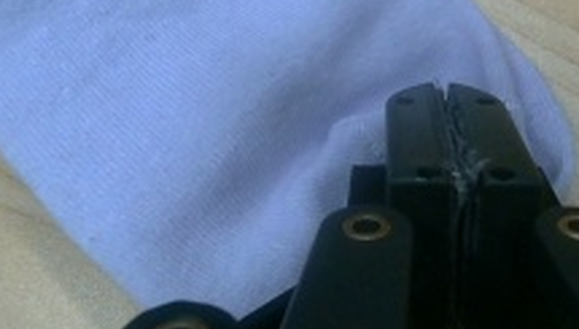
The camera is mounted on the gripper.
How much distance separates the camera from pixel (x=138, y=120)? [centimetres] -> 10.4 cm
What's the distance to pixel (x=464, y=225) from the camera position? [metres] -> 0.076 m
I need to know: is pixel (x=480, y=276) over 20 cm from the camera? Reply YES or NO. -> NO
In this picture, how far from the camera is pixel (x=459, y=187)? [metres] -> 0.076 m
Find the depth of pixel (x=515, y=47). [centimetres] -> 11.4 cm
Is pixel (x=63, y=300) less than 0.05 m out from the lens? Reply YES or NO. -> NO
